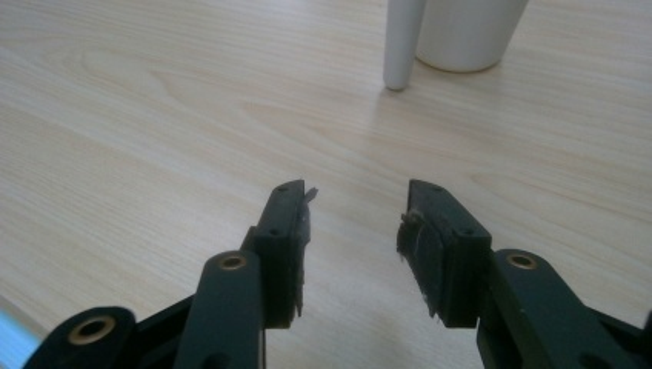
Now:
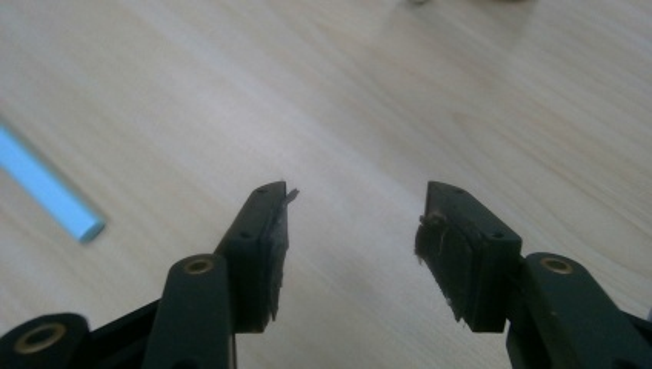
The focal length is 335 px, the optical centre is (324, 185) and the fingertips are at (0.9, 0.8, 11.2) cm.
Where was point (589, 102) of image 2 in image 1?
[596, 136]
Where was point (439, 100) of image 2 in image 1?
[451, 167]
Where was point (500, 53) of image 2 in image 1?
[489, 113]
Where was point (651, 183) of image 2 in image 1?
out of view
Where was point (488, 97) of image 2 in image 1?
[497, 153]
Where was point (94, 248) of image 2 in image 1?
out of view
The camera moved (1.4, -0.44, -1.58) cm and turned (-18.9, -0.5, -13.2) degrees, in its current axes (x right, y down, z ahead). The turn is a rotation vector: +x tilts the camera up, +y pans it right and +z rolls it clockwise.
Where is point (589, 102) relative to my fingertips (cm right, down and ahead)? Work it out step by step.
In image 1: (596, 136)
Lens distortion: small
With the camera's turn undone = (596, 136) rotated by (18.9, 0.5, 13.2) degrees = (640, 86)
Shift in x = 640 - 589 = 51 px
Pixels from centre = 640 - 324 = 316 px
Depth = (focal length * move right - pixels from centre * move ahead) / shift = (335 * 1.4 - 316 * (-1.58)) / 51 = (469 - (-499.28)) / 51 = 968.28 / 51 = 19.0 cm
Right of the camera: about 15.2 cm
Down from the camera: about -4.8 cm
Offset = (right, down, depth) - fingertips = (15.2, -4.8, 19.0) - (0.9, 0.8, 11.2) = (14.3, -5.6, 7.8) cm
Is that point where the fingertips would close? no
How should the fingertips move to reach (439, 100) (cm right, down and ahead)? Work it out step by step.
In image 1: (451, 167)
Lens distortion: small
With the camera's turn undone = (451, 167) rotated by (18.9, 0.5, 13.2) degrees = (476, 84)
Shift in x = 476 - 439 = 37 px
Pixels from centre = 476 - 324 = 152 px
Depth = (focal length * move right - pixels from centre * move ahead) / shift = (335 * 1.4 - 152 * (-1.58)) / 37 = (469 - (-240.16)) / 37 = 709.16 / 37 = 19.2 cm
Right of the camera = (x - centre x) * depth / focal length = (439 - 324) * 19.2 / 335 = 6.6 cm
Down from the camera = (y - centre y) * depth / focal length = (100 - 185) * 19.2 / 335 = -4.9 cm
Offset = (right, down, depth) - fingertips = (6.6, -4.9, 19.2) - (0.9, 0.8, 11.2) = (5.7, -5.7, 8.0) cm
Is that point where the fingertips would close? no
